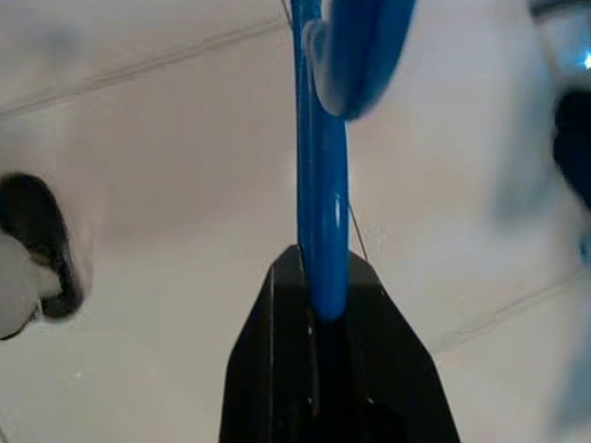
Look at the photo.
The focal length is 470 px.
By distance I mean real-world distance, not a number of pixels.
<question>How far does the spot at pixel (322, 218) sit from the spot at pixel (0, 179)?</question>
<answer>From the spot at pixel (0, 179) to the spot at pixel (322, 218) it is 59.2 centimeters.</answer>
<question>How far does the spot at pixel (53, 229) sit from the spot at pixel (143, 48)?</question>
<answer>From the spot at pixel (143, 48) to the spot at pixel (53, 229) it is 25.5 centimeters.</answer>
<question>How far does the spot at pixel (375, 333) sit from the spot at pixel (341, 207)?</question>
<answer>From the spot at pixel (341, 207) to the spot at pixel (375, 333) it is 2.0 centimeters.</answer>
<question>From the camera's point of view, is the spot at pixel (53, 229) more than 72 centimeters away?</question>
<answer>No</answer>
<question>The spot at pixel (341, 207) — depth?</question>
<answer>In this image, the depth of the spot at pixel (341, 207) is roughly 7.5 centimeters.</answer>
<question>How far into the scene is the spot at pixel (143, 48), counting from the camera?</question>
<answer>Seen from the camera, the spot at pixel (143, 48) lies at a depth of 58.3 centimeters.</answer>
